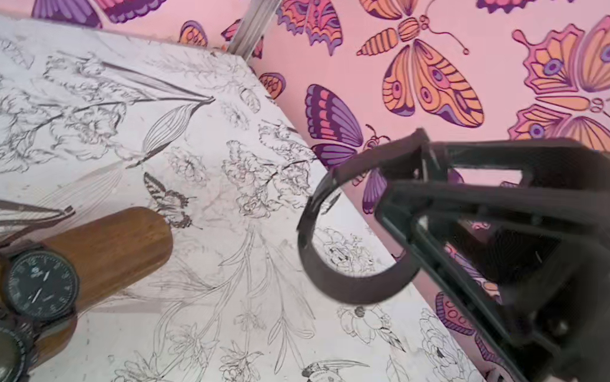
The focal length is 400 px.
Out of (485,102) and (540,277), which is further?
(485,102)

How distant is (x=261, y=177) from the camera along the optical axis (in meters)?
0.59

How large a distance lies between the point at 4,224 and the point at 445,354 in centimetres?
58.2

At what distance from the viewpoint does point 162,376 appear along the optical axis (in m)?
0.32

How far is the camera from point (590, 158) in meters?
0.17

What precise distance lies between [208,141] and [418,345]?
0.41 metres

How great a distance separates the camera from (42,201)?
351 mm

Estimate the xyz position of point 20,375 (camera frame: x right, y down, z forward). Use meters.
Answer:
(-0.151, 0.092, 0.193)

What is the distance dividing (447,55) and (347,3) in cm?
19.8

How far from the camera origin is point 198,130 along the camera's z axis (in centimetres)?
57.2

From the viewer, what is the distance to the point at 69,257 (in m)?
0.24

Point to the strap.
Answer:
(344, 289)

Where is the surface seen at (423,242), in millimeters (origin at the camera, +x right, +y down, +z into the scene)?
(45, 19, 155)

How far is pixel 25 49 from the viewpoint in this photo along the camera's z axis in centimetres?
46.2

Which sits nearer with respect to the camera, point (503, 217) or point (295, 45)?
point (503, 217)

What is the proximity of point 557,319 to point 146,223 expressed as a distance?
26.8 centimetres

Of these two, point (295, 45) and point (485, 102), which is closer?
point (485, 102)

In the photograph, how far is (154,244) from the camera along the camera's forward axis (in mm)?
299
